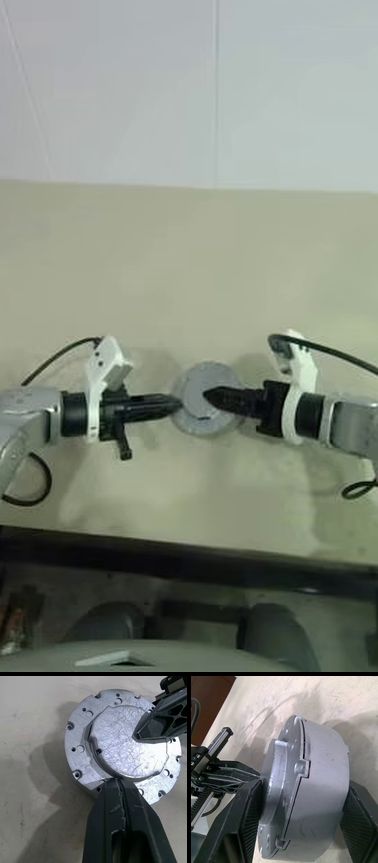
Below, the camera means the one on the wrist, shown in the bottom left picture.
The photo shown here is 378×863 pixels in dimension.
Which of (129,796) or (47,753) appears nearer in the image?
(129,796)

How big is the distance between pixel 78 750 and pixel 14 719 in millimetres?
85

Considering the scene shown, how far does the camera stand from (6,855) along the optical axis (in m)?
0.095

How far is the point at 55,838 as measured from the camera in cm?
10.4

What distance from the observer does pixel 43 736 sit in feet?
0.470

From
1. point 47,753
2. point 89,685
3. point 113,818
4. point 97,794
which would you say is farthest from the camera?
point 89,685

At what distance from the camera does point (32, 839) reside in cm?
10.2

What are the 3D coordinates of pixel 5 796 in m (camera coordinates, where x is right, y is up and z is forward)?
(-0.063, -0.019, 0.114)

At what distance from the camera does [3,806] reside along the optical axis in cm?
11.0

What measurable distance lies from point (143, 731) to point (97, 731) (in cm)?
3.4

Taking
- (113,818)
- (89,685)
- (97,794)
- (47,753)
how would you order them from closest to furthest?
(113,818)
(97,794)
(47,753)
(89,685)

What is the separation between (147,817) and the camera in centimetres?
6.0

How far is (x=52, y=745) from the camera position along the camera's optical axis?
14.0 centimetres

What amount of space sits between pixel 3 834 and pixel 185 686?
16.7 cm

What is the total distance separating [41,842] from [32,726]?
0.102m

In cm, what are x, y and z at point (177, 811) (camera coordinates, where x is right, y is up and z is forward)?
(7.7, -3.9, 13.5)

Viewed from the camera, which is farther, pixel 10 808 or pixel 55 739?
pixel 55 739

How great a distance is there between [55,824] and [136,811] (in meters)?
0.068

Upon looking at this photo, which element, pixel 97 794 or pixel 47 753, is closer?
pixel 97 794

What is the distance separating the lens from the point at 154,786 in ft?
0.349

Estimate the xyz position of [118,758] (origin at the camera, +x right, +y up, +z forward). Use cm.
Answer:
(1.7, 0.7, 10.2)

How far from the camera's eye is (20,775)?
123 mm
